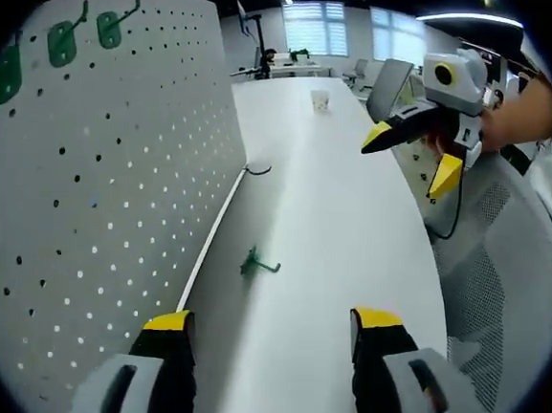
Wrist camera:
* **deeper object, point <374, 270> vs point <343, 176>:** Point <343, 176>.
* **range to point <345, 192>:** 0.35 m.
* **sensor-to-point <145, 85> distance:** 0.14 m.
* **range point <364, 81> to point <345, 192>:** 6.02 m.
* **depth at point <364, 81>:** 4.57 m.
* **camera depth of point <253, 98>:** 0.98 m.
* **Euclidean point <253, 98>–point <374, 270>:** 1.03 m.
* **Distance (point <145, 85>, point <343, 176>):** 0.37 m.
